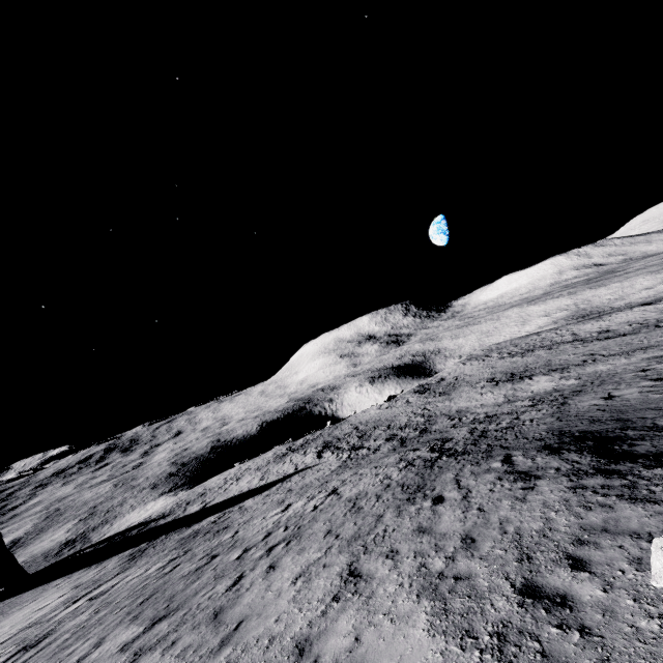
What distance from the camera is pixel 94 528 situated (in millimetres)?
78625

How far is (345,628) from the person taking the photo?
6.06 metres

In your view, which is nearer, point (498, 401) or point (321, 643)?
point (321, 643)

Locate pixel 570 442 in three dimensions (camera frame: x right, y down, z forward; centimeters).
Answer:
(840, 392, 1166)

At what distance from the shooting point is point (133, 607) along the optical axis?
12039 millimetres

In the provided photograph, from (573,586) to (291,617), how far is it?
5509mm

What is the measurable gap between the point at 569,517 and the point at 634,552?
1.74 meters

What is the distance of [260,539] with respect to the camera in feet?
47.0

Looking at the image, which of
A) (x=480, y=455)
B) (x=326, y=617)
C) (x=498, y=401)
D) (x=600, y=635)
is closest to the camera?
(x=600, y=635)

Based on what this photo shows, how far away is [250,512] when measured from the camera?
2272 cm

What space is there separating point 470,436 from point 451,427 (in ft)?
25.8

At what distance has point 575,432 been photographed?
12719 millimetres

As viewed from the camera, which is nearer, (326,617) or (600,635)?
(600,635)

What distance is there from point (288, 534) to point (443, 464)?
24.2 ft

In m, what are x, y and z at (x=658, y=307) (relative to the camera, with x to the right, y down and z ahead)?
(47.02, -3.50, 47.69)

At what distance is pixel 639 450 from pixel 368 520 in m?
8.18

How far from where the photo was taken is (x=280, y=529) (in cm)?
1456

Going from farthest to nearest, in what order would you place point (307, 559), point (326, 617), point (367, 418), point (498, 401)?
point (367, 418) > point (498, 401) > point (307, 559) > point (326, 617)

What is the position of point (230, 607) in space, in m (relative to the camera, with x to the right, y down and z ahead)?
(-2.70, 7.37, 8.85)

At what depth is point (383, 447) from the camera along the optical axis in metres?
30.0

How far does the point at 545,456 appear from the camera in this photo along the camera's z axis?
441 inches

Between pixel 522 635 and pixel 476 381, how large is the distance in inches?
1785
